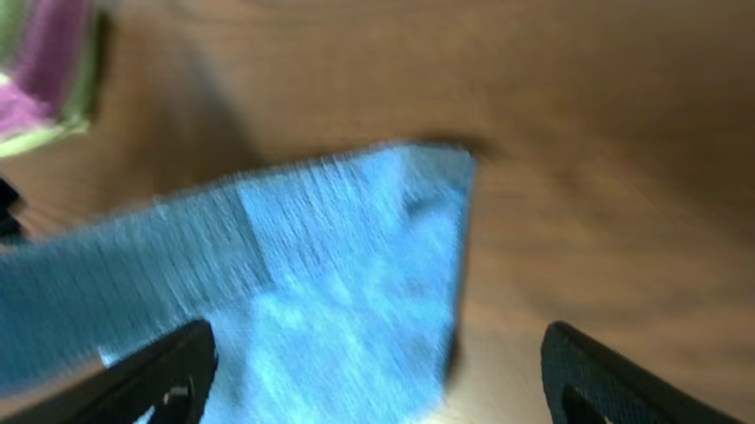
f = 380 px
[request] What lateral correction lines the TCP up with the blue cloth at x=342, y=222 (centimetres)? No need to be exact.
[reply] left 2 centimetres
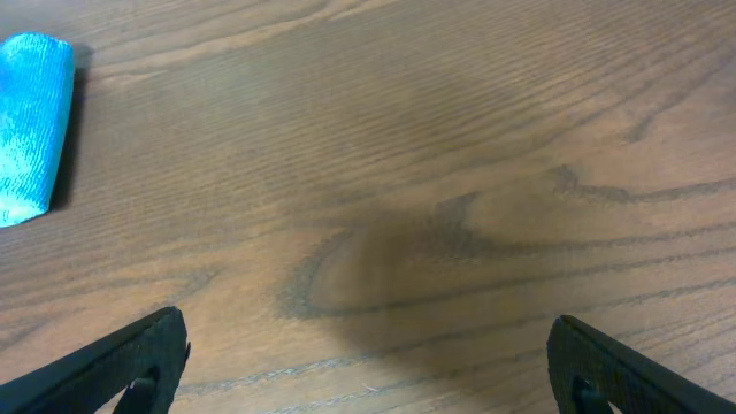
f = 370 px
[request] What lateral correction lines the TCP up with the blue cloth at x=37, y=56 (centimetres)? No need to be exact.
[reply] left 25 centimetres
